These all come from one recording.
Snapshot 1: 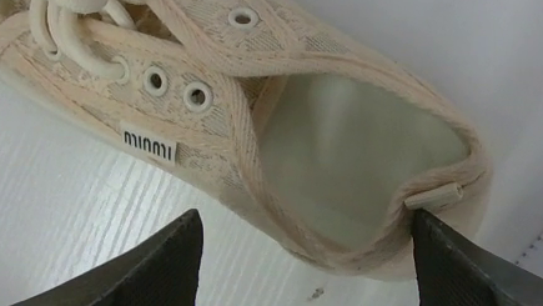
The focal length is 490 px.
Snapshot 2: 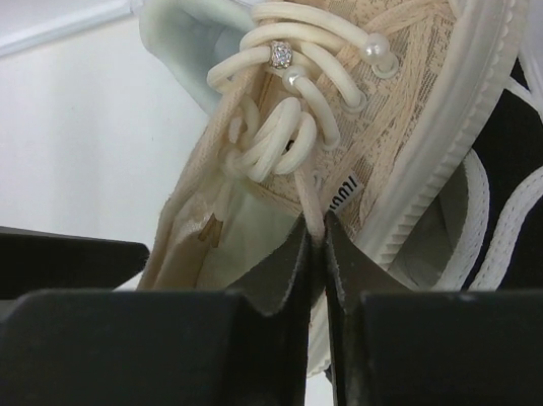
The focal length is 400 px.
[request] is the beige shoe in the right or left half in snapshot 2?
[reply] right
